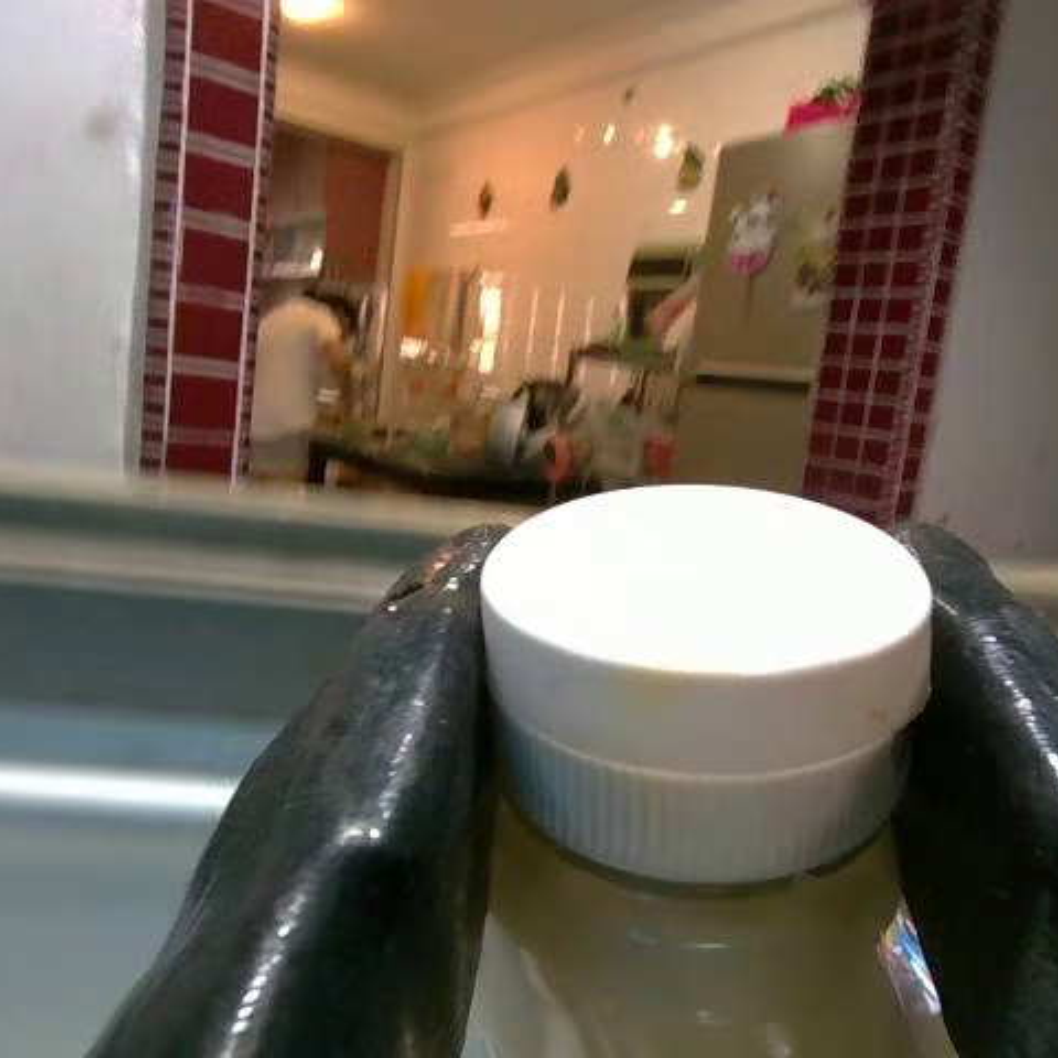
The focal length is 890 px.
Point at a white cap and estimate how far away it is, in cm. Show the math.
Pixel: (710, 651)
Edge pixels: (492, 684), (926, 684)
Apparent size = 926 - 492 = 434 px
True size ≈ 3.3 cm
Depth = focal length · true size / apparent size = 890 · 3.3 / 434 = 6.8 cm
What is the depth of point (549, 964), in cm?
7.5
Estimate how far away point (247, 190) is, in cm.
75.2
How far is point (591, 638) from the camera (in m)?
0.064
